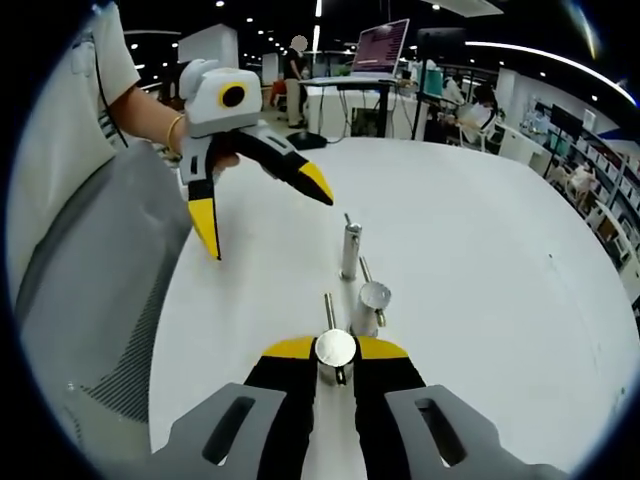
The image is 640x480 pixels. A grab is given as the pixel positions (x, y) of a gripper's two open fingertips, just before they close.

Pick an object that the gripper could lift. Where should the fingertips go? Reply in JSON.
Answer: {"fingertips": [[328, 253], [362, 242]]}

